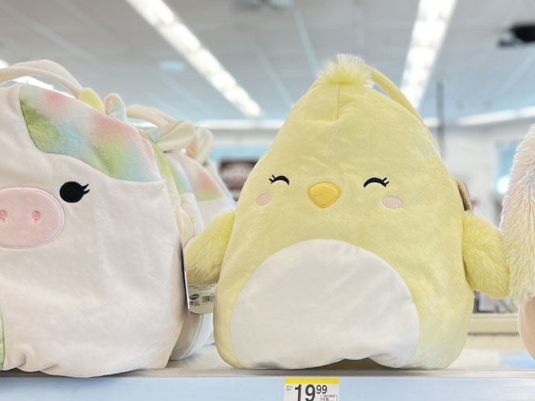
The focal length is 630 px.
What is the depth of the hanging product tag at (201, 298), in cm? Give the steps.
Endpoints: (201, 286), (201, 315)
Physical size ≈ 3.4 cm
Size in the image = 315 - 286 = 29 px
Distance from the camera = focal length * physical size / size in the image = 630 * 3.4 / 29 = 73.9 cm
